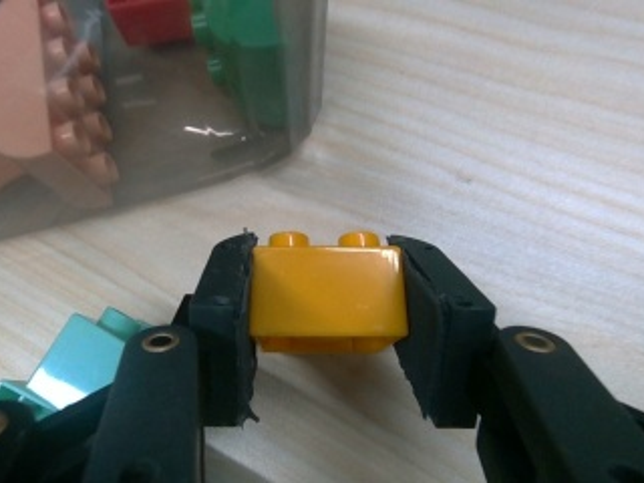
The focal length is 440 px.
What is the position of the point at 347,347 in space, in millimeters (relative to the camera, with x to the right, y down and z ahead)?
(5, 21, 89)

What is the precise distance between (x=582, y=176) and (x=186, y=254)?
0.399 ft

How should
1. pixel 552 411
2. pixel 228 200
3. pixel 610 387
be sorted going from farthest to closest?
pixel 228 200 > pixel 610 387 > pixel 552 411

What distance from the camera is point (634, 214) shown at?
5.17 inches

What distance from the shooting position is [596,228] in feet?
0.43

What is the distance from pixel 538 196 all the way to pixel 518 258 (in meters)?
0.02

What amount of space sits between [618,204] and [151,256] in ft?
0.46

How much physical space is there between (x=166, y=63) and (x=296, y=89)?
0.07m

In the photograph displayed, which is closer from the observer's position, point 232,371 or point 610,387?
point 232,371

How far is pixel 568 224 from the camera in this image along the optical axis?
13.1 centimetres

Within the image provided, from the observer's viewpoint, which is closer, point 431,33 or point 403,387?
point 403,387

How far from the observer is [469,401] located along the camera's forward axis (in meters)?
0.08

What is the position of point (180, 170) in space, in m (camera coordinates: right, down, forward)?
(-0.047, -0.024, 0.141)

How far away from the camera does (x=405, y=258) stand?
0.09 metres

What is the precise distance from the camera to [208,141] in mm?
145

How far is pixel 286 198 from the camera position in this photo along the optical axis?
0.14 metres

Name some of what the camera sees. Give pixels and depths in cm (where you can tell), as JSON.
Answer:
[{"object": "peach brick", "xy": [11, 111], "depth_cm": 11.4}, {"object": "green brick", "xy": [248, 47]}, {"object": "orange brick", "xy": [329, 292], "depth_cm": 8.3}]

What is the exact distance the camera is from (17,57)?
11.9 cm
